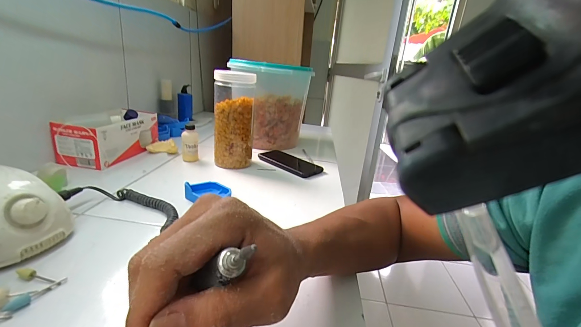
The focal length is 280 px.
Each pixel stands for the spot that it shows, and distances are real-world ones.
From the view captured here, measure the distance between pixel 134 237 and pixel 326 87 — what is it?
1899 mm

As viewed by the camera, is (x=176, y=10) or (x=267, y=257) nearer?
(x=267, y=257)

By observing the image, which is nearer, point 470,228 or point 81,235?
point 470,228

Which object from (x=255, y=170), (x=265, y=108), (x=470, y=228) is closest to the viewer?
(x=470, y=228)

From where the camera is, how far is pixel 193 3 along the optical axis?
1.10 meters

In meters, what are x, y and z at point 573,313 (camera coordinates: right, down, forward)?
(0.218, 0.116, 0.215)

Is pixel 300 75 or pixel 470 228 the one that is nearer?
pixel 470 228

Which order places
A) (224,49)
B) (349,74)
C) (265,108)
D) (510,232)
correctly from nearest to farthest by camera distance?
(510,232) → (265,108) → (224,49) → (349,74)

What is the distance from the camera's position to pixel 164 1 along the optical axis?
0.91m

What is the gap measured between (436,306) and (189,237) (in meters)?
1.55

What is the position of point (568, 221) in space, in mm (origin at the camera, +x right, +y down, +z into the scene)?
(223, 46, 224)

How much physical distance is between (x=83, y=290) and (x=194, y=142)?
401 mm

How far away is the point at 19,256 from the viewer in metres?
0.30

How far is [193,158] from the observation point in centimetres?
66.2

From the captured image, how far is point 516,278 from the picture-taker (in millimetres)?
257

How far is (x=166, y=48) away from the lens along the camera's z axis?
38.29 inches

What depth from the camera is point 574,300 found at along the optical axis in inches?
8.46

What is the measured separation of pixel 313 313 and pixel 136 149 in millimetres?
572

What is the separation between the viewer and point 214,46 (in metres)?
1.14

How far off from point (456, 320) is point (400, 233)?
1.31m

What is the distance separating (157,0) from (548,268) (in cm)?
107.7

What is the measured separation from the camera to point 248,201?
61.7 centimetres

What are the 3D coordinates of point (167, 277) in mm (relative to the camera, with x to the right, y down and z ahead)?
(-61, 56, 137)
